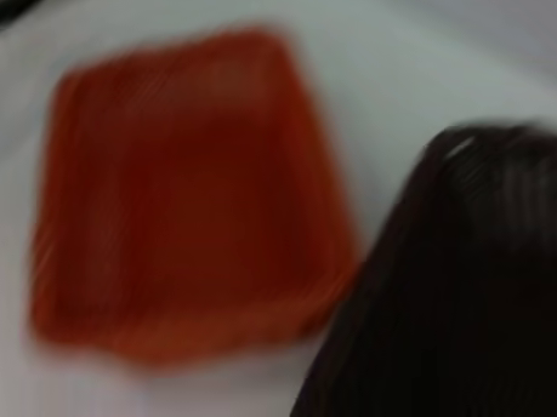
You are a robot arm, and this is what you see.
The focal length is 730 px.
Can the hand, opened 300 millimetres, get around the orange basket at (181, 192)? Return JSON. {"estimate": true}
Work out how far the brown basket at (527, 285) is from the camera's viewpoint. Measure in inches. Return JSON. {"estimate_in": 19.6}
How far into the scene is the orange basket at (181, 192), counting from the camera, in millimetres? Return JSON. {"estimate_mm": 619}
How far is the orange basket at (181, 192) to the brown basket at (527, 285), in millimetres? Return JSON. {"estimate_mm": 288}
